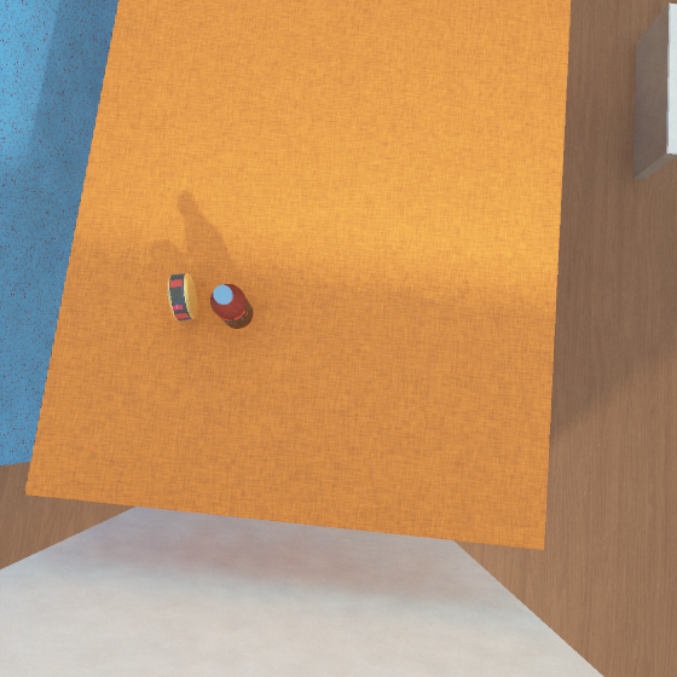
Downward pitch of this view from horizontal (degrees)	81
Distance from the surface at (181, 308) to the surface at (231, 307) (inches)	5
